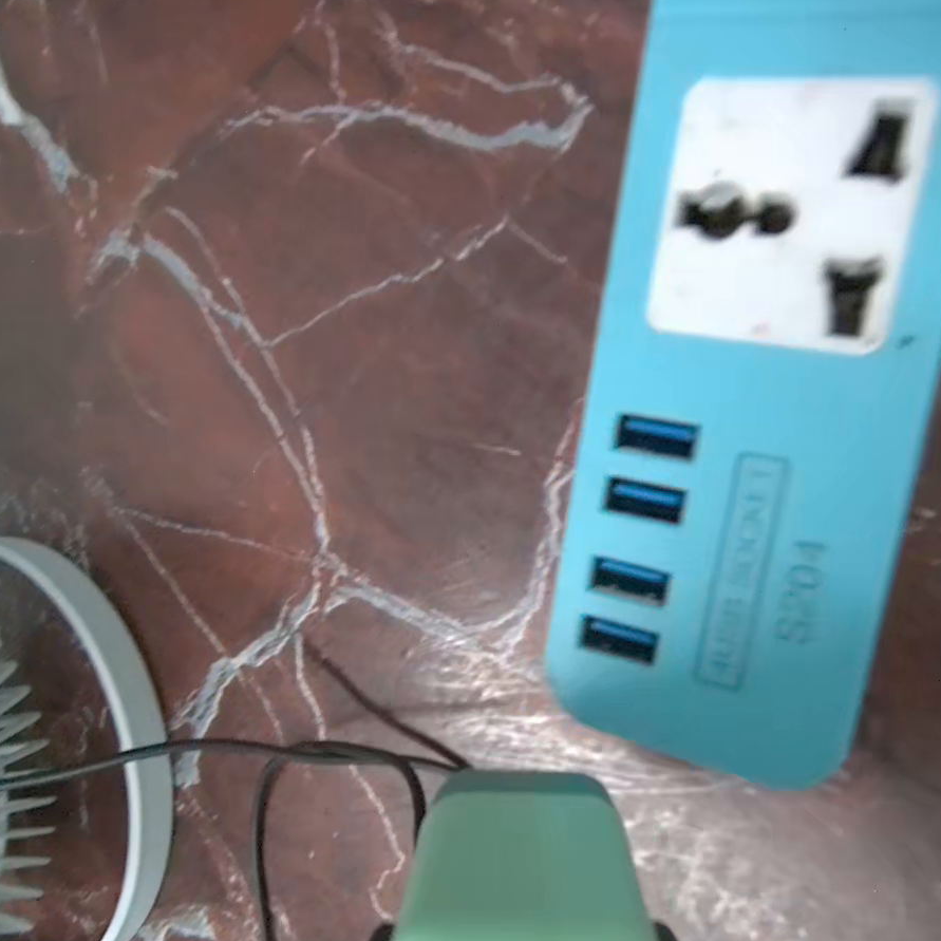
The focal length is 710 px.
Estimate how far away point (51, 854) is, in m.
0.224
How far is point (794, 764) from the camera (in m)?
0.108
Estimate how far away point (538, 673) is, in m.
0.155
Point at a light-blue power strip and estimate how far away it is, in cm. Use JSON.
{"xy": [749, 450], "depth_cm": 10.7}
